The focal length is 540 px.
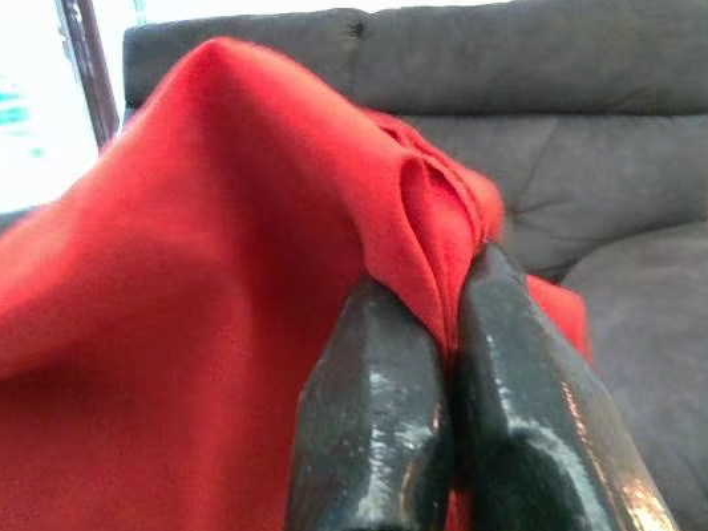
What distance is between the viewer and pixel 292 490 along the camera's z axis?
56mm

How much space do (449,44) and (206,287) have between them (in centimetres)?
97.9

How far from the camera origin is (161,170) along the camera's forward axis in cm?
8.4

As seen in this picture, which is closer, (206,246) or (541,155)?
(206,246)

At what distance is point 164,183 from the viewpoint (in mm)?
85

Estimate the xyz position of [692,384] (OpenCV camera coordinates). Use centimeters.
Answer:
(33.7, 11.9, 54.5)

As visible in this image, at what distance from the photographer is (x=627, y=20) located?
2.858 ft

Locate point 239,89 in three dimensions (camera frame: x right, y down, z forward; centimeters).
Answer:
(-1.6, -2.5, 7.7)

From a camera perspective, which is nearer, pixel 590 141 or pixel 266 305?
pixel 266 305

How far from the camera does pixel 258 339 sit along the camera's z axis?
9.9 cm

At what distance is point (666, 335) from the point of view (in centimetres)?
63.0

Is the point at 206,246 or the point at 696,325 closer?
the point at 206,246

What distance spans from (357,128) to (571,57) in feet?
3.144

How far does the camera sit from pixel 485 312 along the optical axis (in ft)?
0.209

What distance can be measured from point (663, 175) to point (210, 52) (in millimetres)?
973

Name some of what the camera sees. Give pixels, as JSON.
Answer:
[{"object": "red pillow", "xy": [152, 302]}]

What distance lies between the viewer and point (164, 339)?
0.312 feet
